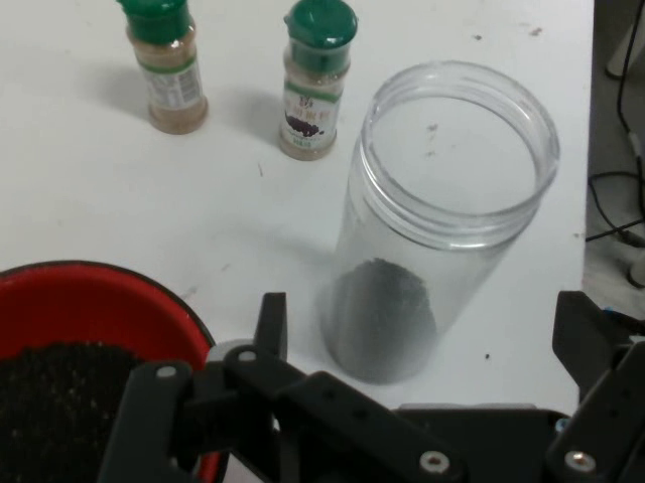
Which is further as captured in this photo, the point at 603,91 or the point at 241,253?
the point at 603,91

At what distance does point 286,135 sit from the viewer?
1.263ft

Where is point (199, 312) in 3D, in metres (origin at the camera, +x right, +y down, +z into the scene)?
(-0.070, 0.041, 0.344)

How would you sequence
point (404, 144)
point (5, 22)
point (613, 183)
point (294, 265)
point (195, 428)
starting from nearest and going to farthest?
point (195, 428) → point (404, 144) → point (294, 265) → point (5, 22) → point (613, 183)

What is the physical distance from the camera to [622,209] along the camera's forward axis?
104.9cm

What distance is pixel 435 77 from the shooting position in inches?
7.68

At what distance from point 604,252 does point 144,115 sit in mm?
841

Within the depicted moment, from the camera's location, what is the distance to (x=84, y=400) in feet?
0.951

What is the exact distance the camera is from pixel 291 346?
33.8 centimetres

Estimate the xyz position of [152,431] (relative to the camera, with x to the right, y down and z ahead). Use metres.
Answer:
(-0.030, 0.034, 0.108)

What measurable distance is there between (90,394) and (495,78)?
22.9 cm

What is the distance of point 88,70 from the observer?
419mm

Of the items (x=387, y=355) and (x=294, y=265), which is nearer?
(x=387, y=355)

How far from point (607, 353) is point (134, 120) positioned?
33.6 cm

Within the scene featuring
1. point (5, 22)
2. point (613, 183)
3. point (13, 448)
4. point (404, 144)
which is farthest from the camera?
point (613, 183)

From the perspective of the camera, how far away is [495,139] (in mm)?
192

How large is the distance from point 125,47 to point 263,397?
37.0 centimetres

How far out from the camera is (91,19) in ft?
1.445

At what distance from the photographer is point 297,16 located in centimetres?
31.6

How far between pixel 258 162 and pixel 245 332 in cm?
11.6

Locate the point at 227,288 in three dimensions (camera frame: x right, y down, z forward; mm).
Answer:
(-55, 28, 352)

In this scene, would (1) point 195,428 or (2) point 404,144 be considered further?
(2) point 404,144

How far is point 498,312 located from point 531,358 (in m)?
0.031
